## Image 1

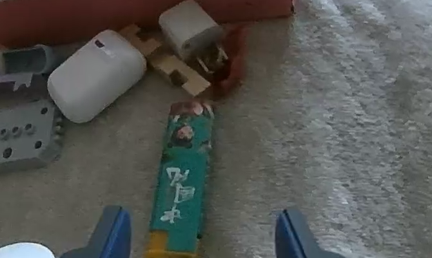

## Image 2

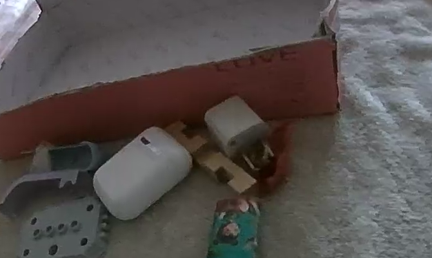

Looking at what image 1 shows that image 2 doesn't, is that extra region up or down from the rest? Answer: down
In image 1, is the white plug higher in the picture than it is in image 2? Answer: yes
